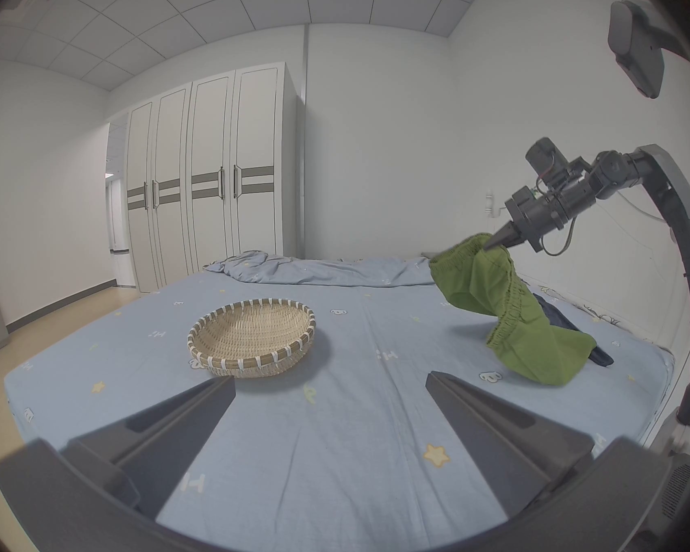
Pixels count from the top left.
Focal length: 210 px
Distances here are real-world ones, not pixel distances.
**Question:** What is the distance between the point at column 271, row 447 and the point at column 226, row 118, measured point to point?
**Answer:** 1.825 m.

**Question:** Is the point at column 323, row 125 nearer the camera than the point at column 236, row 218 is? Yes or no?
**Answer:** No.

**Question:** Would you say the point at column 289, row 114 is behind the point at column 271, row 447, depth-wise, from the camera's view? Yes or no?
**Answer:** Yes.

**Question:** Find the distance between the point at column 236, row 218 and the point at column 253, row 284.
**Answer:** 0.740 m.

